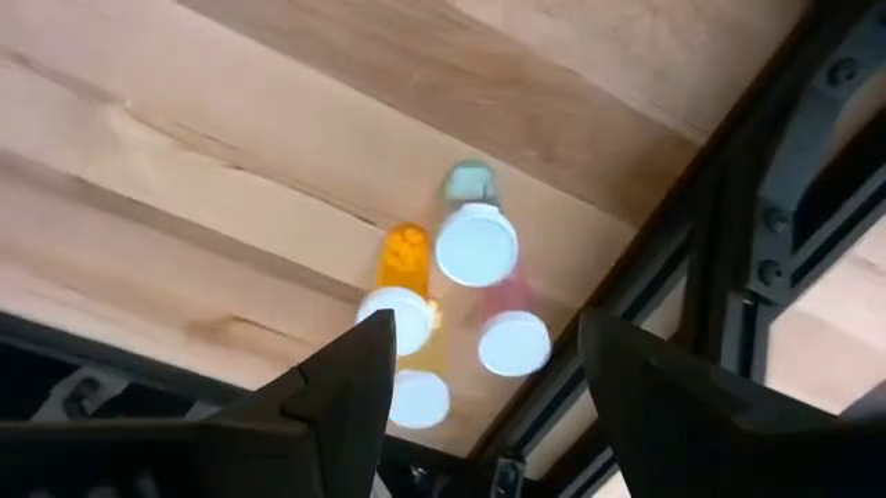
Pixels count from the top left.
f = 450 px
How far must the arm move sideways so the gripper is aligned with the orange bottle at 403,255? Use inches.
Best guess: 1.3 in to the left.

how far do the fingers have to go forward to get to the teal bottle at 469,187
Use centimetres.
Approximately 9.9 cm.

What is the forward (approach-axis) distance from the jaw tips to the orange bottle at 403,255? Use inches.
Roughly 3.8 in.

